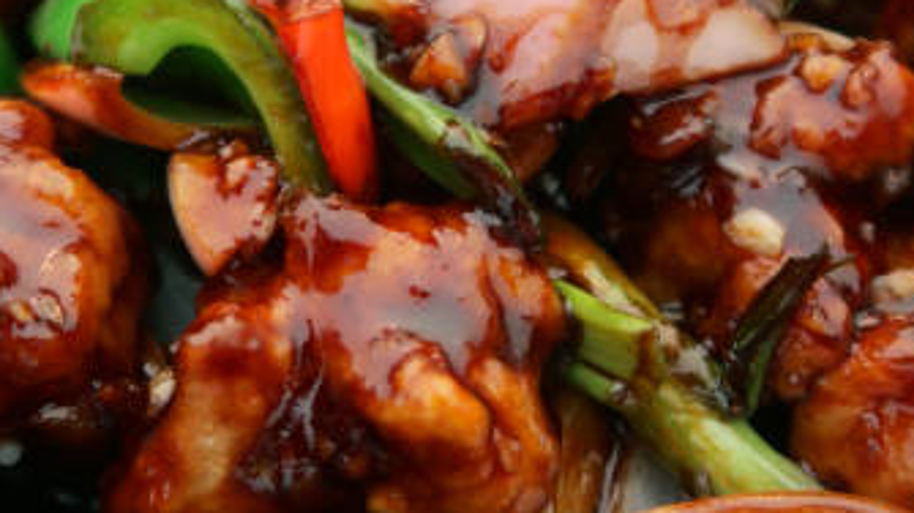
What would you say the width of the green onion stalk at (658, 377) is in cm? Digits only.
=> 1.0
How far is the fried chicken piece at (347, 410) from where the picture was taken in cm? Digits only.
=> 16.9
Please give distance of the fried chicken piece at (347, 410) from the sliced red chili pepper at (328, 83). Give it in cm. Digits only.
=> 3.1
